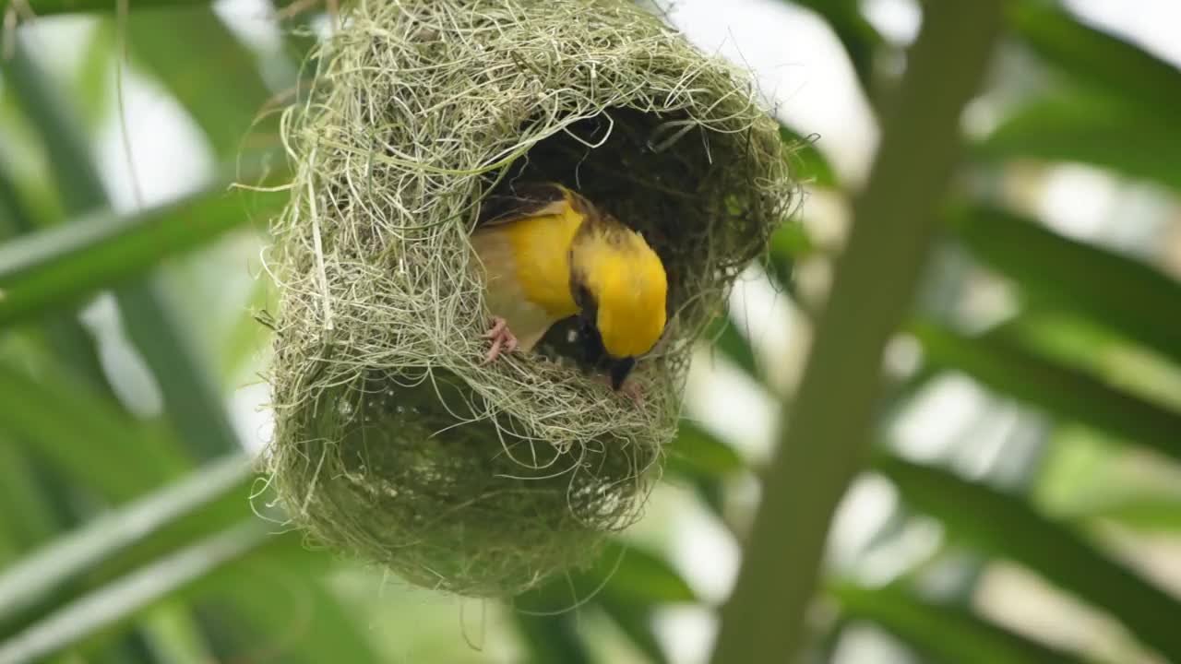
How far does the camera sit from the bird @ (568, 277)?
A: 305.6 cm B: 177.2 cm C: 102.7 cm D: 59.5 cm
D: 59.5 cm
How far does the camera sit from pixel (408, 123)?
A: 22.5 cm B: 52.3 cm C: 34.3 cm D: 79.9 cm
B: 52.3 cm
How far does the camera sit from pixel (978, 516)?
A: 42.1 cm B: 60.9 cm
B: 60.9 cm
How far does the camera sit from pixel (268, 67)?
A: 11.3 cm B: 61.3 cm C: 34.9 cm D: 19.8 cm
B: 61.3 cm
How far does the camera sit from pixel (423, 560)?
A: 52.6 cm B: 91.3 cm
A: 52.6 cm
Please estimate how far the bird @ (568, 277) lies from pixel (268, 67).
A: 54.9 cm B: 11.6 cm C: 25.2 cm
B: 11.6 cm
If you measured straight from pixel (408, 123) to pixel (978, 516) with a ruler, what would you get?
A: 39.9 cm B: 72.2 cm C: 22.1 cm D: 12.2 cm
C: 22.1 cm
